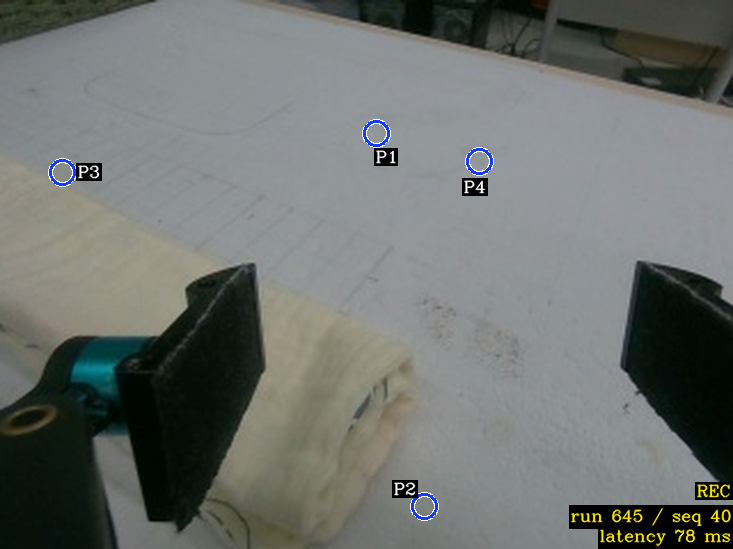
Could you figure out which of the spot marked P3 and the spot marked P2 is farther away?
the spot marked P3
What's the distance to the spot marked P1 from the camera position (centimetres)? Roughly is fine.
around 32 centimeters
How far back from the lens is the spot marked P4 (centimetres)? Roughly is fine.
around 30 centimeters
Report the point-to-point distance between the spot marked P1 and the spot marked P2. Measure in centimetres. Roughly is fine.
around 23 centimeters
